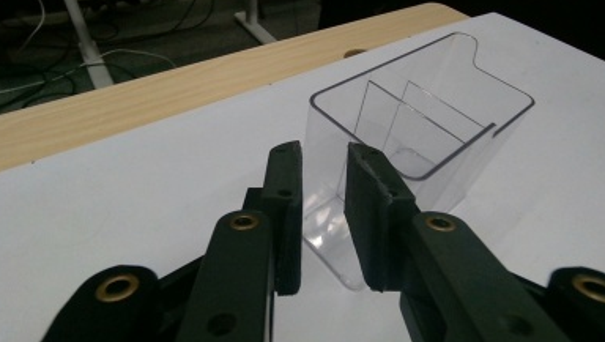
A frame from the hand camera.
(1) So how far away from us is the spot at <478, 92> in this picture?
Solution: 211 millimetres
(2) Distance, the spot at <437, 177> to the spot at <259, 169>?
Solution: 146 millimetres
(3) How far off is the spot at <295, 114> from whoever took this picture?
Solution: 301 millimetres
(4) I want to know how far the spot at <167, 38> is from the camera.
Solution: 1598 millimetres
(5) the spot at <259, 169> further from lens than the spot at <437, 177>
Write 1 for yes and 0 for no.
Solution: 1
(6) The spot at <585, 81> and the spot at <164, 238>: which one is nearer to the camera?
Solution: the spot at <164, 238>
